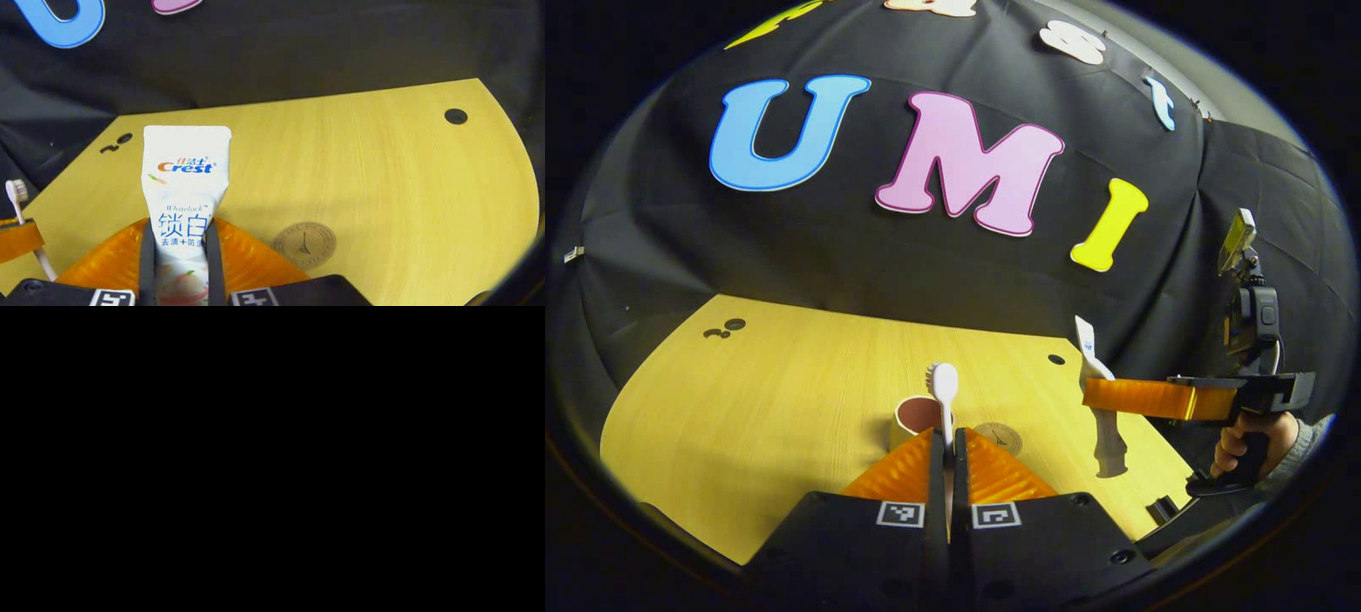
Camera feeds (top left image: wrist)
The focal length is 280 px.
Query: distance camera the spot at pixel (186,59)
Use inches. Number only.
Result: 21.8
Query: How far into the scene is the spot at pixel (77,224), counting from the camera in inches? Number only.
Result: 17.4
Query: How far back from the lens is the toothpaste located at (184,190) in inches? Number only.
Result: 5.0
Query: For this image, is the camera closer to the spot at pixel (260,147) or not, when compared with the spot at pixel (341,218)?
Result: Nope.
Query: I want the one farther from the camera, the spot at pixel (82,197) or the spot at pixel (99,256).
Result: spot at pixel (82,197)
Query: distance camera the spot at pixel (317,144)
Use inches. Number only.
Result: 20.0
